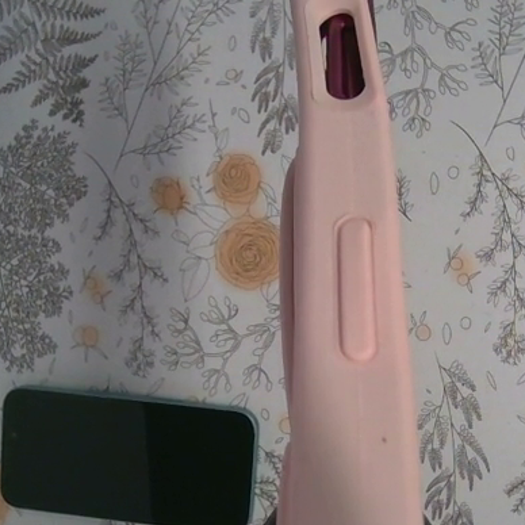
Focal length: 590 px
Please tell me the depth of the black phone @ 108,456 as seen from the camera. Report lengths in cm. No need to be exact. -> Around 33 centimetres.
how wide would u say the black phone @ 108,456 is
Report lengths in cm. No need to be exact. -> Around 7 centimetres.
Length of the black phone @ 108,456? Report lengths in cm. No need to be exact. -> Around 15 centimetres.
